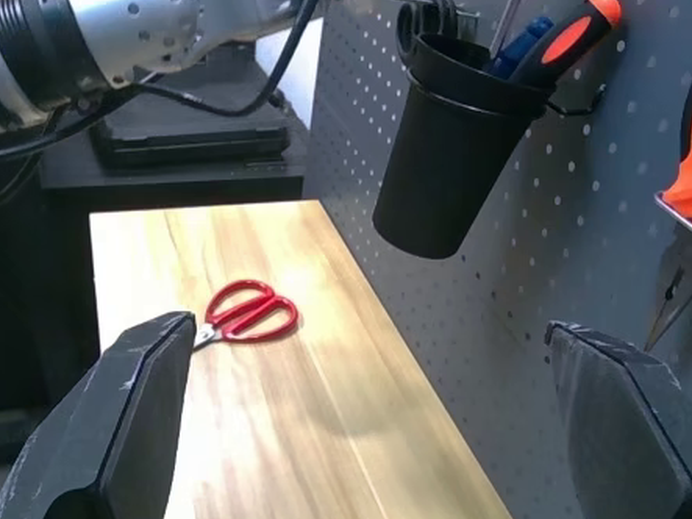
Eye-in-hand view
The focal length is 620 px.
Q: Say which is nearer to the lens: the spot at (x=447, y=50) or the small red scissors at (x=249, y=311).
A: spot at (x=447, y=50)
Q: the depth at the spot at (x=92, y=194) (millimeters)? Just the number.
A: 1003
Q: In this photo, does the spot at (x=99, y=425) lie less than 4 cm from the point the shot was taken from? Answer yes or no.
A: no
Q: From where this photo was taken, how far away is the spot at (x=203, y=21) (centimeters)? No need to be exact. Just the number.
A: 31
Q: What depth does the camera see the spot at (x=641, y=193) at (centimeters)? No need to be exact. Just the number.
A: 35
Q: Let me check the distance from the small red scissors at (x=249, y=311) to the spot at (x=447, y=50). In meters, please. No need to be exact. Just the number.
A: 0.34
